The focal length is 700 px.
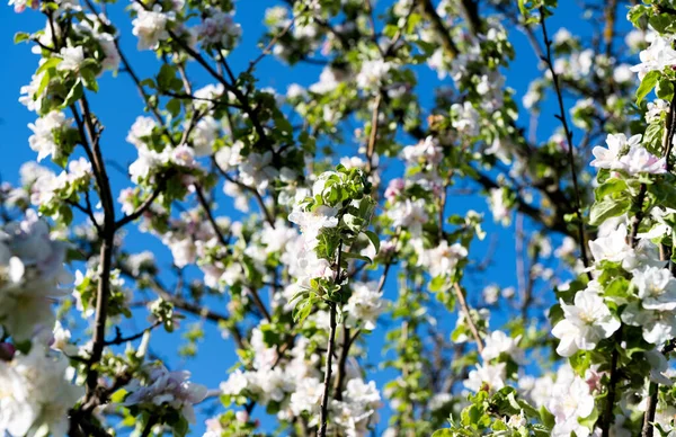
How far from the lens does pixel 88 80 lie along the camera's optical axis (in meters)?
2.72

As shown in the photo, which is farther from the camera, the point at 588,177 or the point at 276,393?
the point at 588,177

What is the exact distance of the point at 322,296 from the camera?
1797mm

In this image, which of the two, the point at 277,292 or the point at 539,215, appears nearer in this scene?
the point at 277,292

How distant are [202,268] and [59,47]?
1.43 m

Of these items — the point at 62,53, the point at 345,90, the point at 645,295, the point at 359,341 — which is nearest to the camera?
the point at 645,295

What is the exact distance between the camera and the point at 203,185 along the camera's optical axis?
3730mm

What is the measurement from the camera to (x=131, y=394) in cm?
206

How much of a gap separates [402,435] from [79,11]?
4.07 metres

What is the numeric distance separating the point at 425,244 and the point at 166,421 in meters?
1.74

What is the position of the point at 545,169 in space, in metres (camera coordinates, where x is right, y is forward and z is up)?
(1.41, 4.73, 0.33)

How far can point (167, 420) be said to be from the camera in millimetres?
2078

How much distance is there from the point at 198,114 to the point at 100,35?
0.66 metres

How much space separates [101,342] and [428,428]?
8.46 feet

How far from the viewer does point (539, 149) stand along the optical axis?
4746 millimetres

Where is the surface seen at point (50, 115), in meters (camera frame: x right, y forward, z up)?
(-1.20, 2.91, 0.43)

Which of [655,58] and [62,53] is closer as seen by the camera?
[655,58]

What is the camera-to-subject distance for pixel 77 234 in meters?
7.21

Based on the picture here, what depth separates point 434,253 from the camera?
3.37 metres

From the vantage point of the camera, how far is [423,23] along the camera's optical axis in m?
5.30

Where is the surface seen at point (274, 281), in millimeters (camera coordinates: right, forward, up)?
(-424, 4660, -417)

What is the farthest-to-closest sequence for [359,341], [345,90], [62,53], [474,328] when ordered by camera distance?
[345,90] > [359,341] > [474,328] > [62,53]

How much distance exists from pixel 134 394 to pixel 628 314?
137cm
